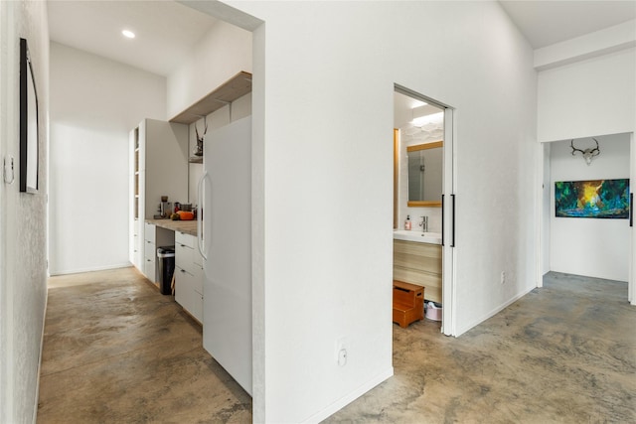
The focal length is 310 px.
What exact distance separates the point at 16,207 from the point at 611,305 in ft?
17.1

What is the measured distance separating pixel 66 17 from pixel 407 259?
5162 mm

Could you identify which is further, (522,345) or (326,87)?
(522,345)

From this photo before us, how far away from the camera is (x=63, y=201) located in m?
4.84

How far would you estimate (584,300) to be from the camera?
3.78 m

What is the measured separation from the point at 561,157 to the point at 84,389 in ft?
21.4

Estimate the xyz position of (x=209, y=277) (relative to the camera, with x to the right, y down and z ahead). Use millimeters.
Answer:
(-796, 480, 2281)

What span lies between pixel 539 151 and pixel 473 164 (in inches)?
80.1

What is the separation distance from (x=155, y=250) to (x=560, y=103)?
5686 millimetres

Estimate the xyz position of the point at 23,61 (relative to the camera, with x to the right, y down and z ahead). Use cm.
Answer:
(-113, -58, 120)

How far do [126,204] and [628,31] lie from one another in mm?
7340

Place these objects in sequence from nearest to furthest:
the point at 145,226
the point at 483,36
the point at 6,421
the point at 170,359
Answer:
the point at 6,421 < the point at 170,359 < the point at 483,36 < the point at 145,226

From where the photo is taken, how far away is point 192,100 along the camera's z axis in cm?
443

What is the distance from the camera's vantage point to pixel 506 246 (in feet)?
11.6

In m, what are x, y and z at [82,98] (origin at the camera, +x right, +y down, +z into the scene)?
(-3.74, -1.80, 4.97)

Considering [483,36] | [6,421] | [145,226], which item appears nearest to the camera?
[6,421]

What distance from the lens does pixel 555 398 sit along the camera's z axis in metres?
1.92

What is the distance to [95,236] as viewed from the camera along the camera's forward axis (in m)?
5.16

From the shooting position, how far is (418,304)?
3.12 metres

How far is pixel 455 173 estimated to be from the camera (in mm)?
2729

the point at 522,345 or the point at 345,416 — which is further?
the point at 522,345

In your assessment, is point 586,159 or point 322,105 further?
point 586,159

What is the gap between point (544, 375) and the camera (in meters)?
2.16
